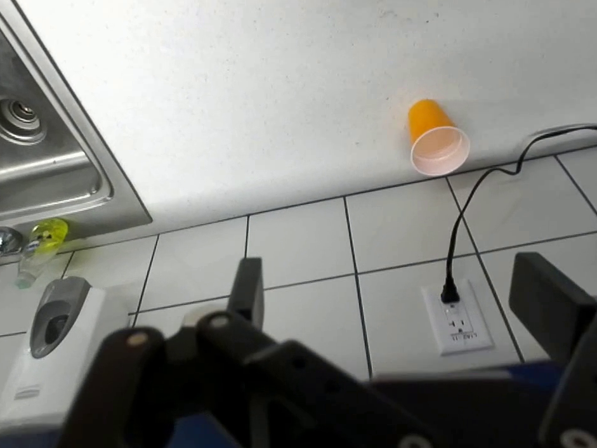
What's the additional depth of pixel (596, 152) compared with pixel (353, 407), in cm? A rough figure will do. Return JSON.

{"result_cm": 80}

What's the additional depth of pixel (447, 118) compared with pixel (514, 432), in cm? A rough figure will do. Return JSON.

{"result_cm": 68}

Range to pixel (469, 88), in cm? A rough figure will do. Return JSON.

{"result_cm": 78}

